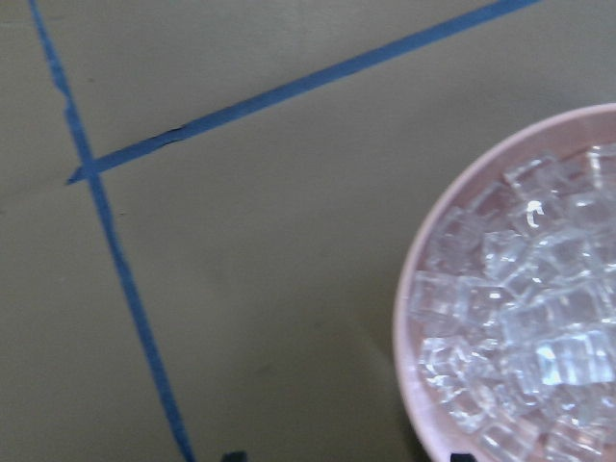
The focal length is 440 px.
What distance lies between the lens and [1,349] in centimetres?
31.5

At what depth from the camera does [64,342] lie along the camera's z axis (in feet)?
1.024

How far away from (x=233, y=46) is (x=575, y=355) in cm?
27.8

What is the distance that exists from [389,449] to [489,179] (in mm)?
187

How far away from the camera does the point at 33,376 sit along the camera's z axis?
12.36 inches

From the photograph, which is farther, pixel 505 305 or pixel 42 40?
pixel 42 40

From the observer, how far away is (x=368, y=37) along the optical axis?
11.61 inches

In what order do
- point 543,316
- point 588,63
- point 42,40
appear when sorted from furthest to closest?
1. point 42,40
2. point 588,63
3. point 543,316

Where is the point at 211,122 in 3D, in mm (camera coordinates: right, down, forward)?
(-67, -73, 303)

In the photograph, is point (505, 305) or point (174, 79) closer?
point (505, 305)

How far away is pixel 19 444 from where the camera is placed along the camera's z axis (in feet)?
1.034

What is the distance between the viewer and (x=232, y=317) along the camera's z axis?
0.995ft

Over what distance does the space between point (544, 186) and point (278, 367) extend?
0.649 ft

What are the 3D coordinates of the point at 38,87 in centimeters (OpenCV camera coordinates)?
(-18.9, -10.0, 31.1)

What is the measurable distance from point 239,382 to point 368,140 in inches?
7.31

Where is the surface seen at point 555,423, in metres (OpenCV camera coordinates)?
(0.135, 0.106, 0.242)

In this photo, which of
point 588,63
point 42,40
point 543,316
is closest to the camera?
point 543,316

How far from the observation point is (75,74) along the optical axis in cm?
30.9

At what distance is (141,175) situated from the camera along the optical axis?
0.306m

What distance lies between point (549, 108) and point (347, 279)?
0.171 meters

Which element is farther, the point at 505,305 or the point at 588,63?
the point at 588,63

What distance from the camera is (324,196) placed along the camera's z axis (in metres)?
0.298

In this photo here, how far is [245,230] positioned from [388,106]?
126 millimetres
